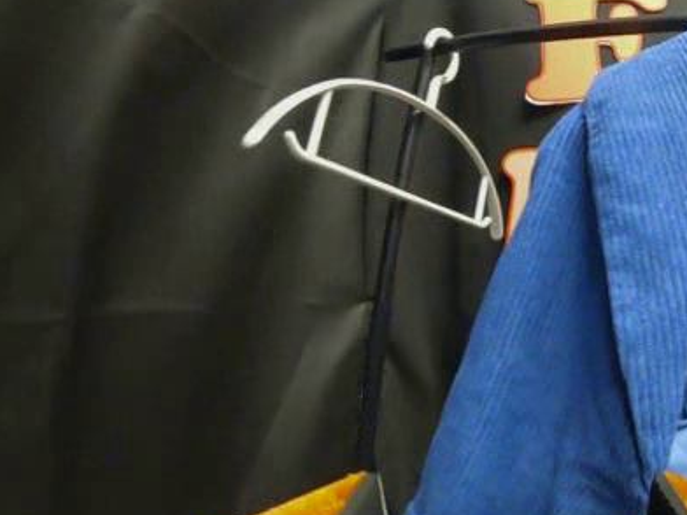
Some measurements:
Question: Depth estimate for the jacket seen at column 544, row 409, please.
A. 361 mm
B. 215 mm
C. 128 mm
D. 77 mm
Answer: B.

Question: Range to the spot at column 342, row 412?
A. 952 mm
B. 1680 mm
C. 306 mm
D. 539 mm
Answer: A.

Question: Order the spot at column 95, row 384 and the spot at column 544, row 6 by distance to the camera: which is closest?
A. the spot at column 95, row 384
B. the spot at column 544, row 6
Answer: A.

Question: What distance separates the spot at column 298, row 256 from the camera?
A. 1723 mm
B. 912 mm
Answer: B.

Question: Between the spot at column 500, row 279 and the spot at column 393, row 239, which is nearer the lens?
A. the spot at column 500, row 279
B. the spot at column 393, row 239
Answer: A.

